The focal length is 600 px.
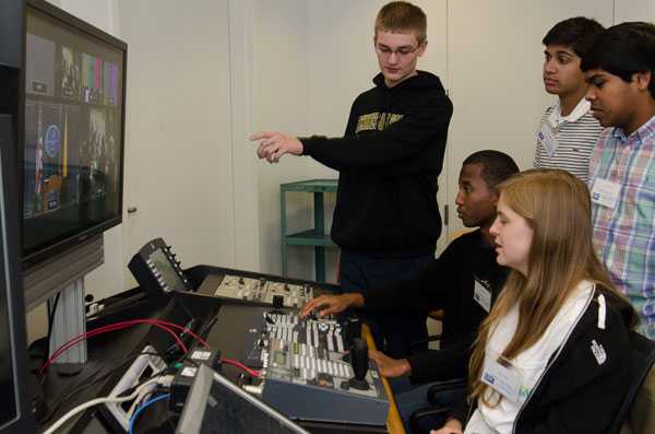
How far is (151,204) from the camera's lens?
2.58 metres

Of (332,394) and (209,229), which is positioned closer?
(332,394)

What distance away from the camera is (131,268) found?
147 centimetres

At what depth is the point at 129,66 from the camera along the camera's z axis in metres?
2.41

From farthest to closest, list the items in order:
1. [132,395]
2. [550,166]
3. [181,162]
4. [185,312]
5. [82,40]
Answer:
[181,162] → [550,166] → [185,312] → [82,40] → [132,395]

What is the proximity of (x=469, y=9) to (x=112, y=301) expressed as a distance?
261cm

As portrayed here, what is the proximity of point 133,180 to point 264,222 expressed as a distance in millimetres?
970

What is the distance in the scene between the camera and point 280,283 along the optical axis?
5.80ft

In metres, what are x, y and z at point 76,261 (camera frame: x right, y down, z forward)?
(-0.49, 0.09, 1.17)

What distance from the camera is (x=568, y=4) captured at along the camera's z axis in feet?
10.5

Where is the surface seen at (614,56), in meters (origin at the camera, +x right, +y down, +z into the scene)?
(0.79, -0.44, 1.65)

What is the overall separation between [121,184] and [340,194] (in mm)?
787

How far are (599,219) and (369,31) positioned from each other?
2.20 m

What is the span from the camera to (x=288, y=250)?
3.61 metres

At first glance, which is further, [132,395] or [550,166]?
[550,166]

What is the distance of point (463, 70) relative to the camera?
3.40m

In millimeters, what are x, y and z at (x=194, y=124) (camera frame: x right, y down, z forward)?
(-639, -447, 2875)

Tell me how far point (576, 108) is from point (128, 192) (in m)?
1.73

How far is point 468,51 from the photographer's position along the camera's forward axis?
11.1 ft

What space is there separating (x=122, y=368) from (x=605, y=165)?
57.1 inches

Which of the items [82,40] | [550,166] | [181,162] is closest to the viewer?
[82,40]

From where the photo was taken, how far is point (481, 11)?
333cm
